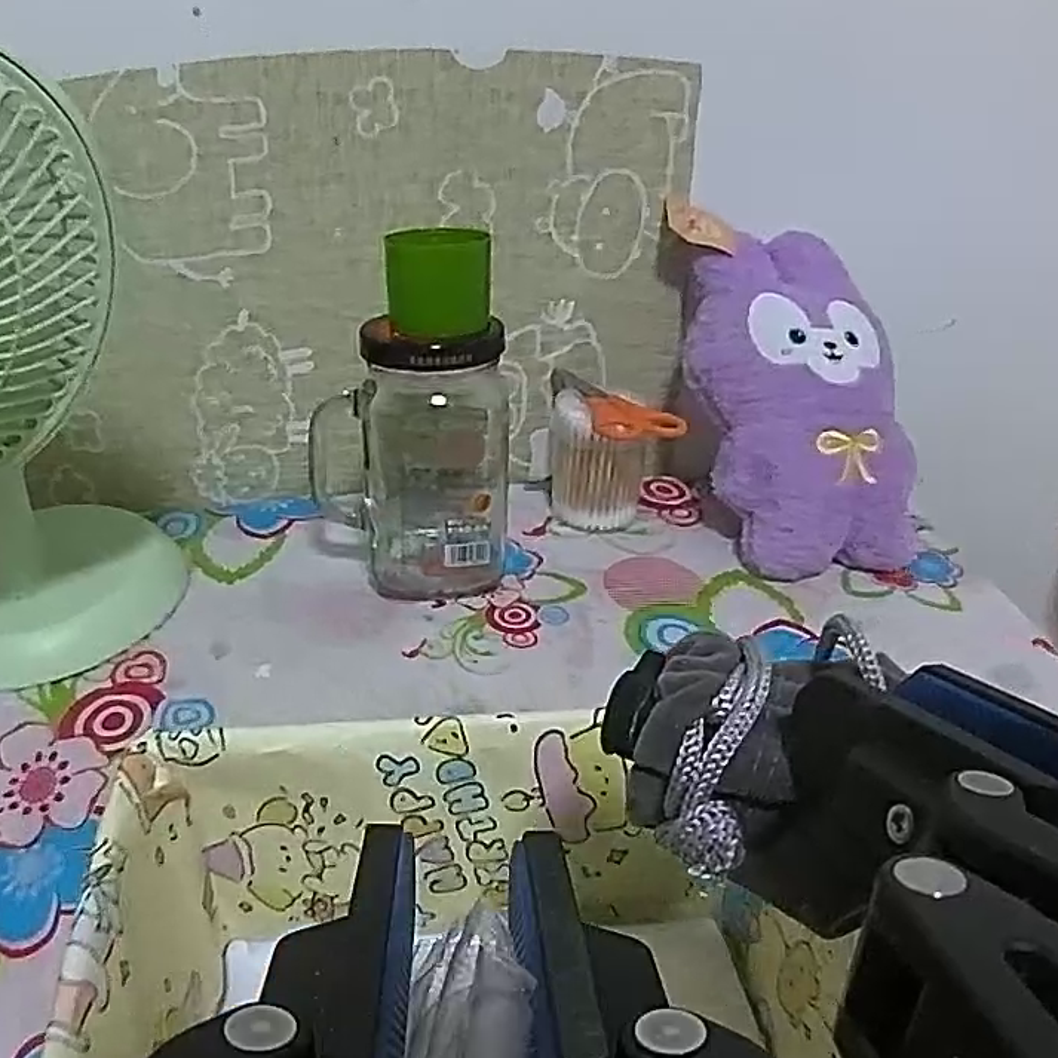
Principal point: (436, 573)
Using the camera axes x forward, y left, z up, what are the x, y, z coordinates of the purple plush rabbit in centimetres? (48.3, -19.0, 15.5)
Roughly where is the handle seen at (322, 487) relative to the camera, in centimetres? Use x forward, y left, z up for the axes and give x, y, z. (57.6, 8.2, 8.3)
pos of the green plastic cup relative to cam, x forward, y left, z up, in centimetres (40.3, 0.6, 15.9)
